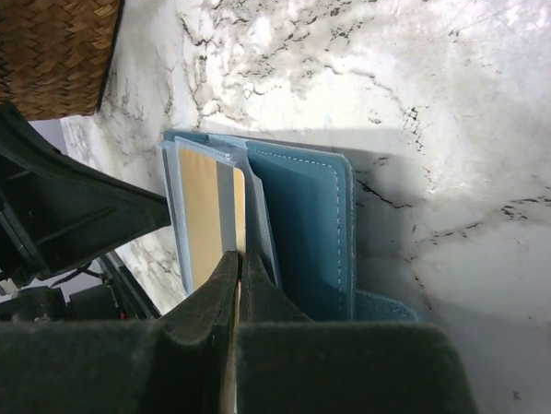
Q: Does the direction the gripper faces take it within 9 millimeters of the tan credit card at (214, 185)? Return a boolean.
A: false
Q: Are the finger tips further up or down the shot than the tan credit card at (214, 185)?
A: down
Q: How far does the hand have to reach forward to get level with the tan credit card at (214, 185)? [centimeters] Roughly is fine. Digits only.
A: 3
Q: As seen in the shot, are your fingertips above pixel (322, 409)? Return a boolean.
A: true
